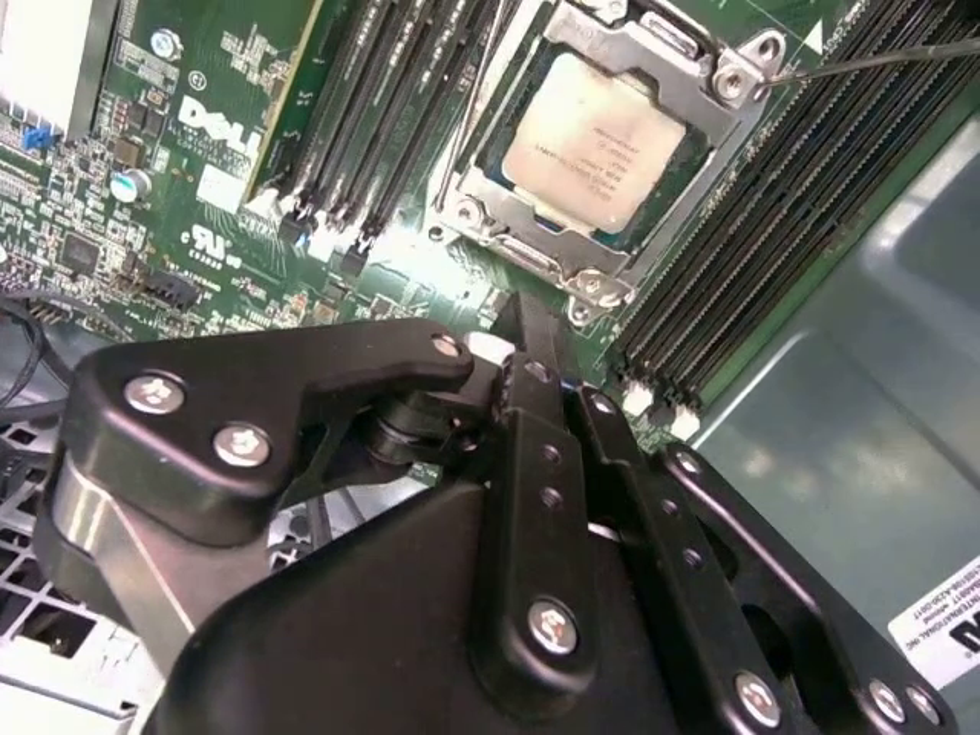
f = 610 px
Planning a pinch grasp on the small silvery-white square cpu seen at 593,146: how wide is it? I'd say 4.4 cm.
Say the depth of the small silvery-white square cpu seen at 593,146. 17.7 cm, roughly.
